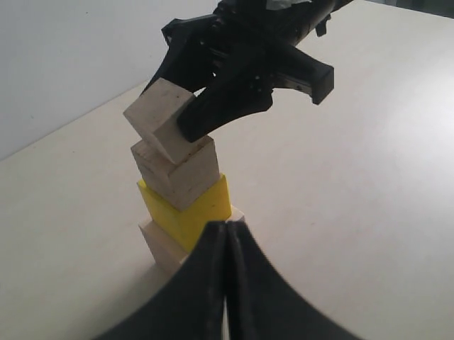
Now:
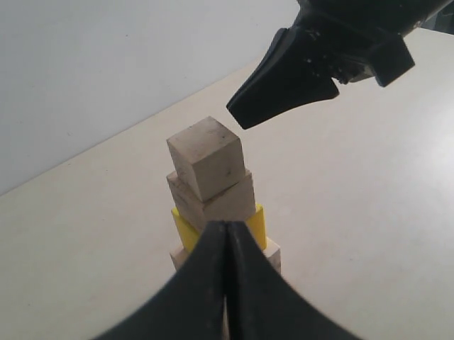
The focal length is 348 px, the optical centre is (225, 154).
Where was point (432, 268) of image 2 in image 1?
[386, 227]
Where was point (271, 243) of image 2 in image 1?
[236, 210]
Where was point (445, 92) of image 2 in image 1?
[402, 66]
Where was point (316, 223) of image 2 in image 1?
[281, 192]
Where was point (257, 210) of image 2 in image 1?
[221, 178]
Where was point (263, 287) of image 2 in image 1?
on the gripper
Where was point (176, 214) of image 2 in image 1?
[142, 186]
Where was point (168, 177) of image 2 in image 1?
[132, 148]
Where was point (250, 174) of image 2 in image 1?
[212, 140]
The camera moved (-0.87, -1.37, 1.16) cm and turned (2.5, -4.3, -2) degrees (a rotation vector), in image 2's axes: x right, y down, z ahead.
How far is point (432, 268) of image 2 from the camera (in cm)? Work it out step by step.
Match in image 1: (386, 227)
Lens distortion: small
With the camera's turn undone = (386, 227) rotated by (-2.5, 4.3, 2) degrees = (418, 253)
Disparity in y = 253 − 268 = -15 px
Pixels from centre = 253 − 154 = 99 px
Depth = (focal length × move down − pixels from centre × move ahead) ÷ disparity = (348 × (-1.37) − 99 × 1.16) ÷ (-15) = (-476.76 − 114.84) ÷ (-15) = -591.6 ÷ (-15) = 39.4 cm
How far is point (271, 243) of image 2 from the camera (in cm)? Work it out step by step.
Match in image 1: (236, 210)
Lens distortion: small
With the camera's turn undone = (236, 210) rotated by (-2.5, 4.3, 2) degrees = (260, 227)
Disparity in y = 227 − 243 = -16 px
Pixels from centre = 227 − 154 = 73 px
Depth = (focal length × move down − pixels from centre × move ahead) ÷ disparity = (348 × (-1.37) − 73 × 1.16) ÷ (-16) = (-476.76 − 84.68) ÷ (-16) = -561.44 ÷ (-16) = 35.1 cm
